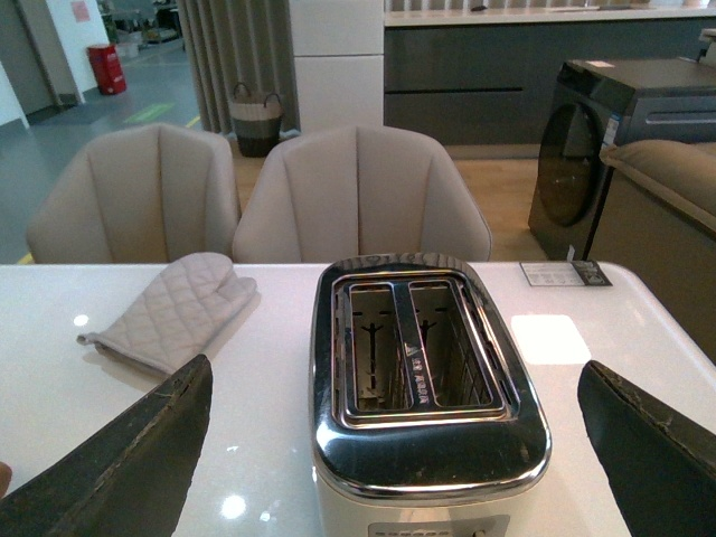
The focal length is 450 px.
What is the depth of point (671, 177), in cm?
129.1
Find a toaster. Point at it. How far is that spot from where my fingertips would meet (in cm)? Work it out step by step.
Where the fingertips would meet: at (392, 373), depth ≈ 10.0 cm
Toaster: at (431, 439), depth ≈ 26.5 cm
Forward = object depth − fingertip depth = 26.5 − 10.0 = 16.5 cm
Right of the fingertips ≈ 3.6 cm
Down from the fingertips ≈ 7.6 cm
Distance = √(forward² + right² + down²) = √(16.5² + 3.6² + 7.6²) = 18.5 cm
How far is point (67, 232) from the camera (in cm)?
93.4
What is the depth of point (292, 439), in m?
0.49
